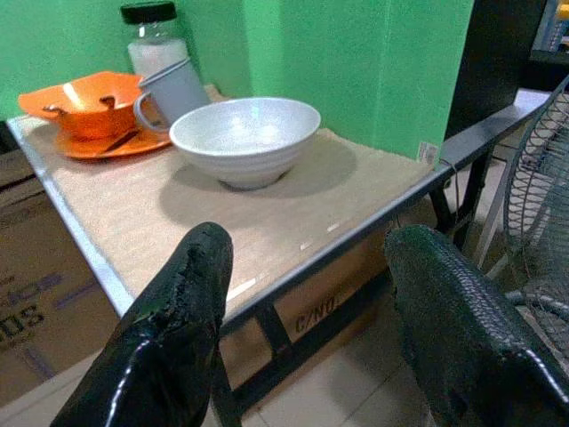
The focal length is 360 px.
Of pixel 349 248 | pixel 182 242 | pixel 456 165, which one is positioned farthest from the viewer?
pixel 456 165

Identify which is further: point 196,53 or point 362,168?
point 196,53

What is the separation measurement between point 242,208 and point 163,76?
0.211 meters

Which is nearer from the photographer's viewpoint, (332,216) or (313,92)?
(332,216)

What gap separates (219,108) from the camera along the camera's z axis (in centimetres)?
42.4

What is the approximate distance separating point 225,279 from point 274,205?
10.12 inches

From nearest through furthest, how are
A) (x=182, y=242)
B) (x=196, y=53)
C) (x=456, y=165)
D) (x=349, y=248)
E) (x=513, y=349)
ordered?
1. (x=513, y=349)
2. (x=182, y=242)
3. (x=349, y=248)
4. (x=456, y=165)
5. (x=196, y=53)

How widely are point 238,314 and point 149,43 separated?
0.551 meters

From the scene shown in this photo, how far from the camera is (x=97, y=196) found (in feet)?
1.288

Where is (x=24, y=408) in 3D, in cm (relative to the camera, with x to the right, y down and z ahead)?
(-61.9, 47.3, 86.1)

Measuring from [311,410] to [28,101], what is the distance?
0.803m

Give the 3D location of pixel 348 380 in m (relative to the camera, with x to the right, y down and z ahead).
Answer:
(0.154, 0.407, 0.859)

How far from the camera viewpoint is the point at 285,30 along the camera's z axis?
0.463 m

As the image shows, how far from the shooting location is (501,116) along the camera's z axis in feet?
1.762

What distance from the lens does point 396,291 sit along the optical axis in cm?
9.6

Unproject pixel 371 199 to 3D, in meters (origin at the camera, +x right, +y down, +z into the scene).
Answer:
(0.083, -0.010, 0.346)

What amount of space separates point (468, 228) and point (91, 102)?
796 mm

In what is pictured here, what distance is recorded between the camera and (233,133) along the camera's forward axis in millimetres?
427

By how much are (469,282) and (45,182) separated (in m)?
0.487

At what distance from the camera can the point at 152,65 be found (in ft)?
2.074

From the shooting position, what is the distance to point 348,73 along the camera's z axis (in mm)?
413

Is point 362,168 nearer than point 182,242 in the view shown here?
No

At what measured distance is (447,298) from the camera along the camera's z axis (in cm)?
6.8
